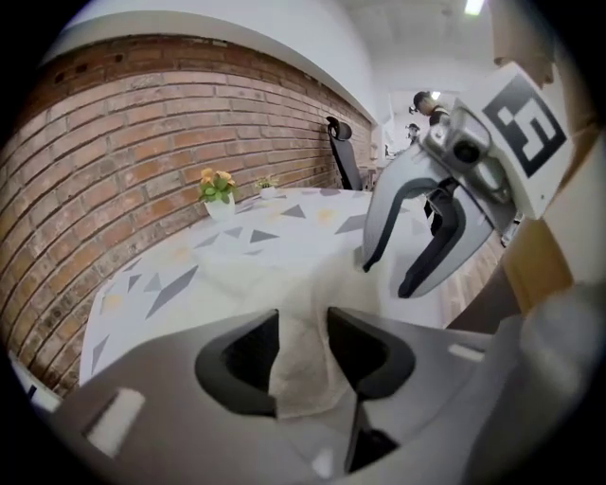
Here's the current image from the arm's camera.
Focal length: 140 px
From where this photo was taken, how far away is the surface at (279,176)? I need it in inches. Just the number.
26.4
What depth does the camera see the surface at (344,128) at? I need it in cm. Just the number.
81.9
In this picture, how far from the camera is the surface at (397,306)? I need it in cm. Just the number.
11.8
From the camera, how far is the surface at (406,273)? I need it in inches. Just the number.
4.1
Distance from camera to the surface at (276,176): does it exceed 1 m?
no
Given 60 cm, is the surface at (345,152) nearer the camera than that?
no
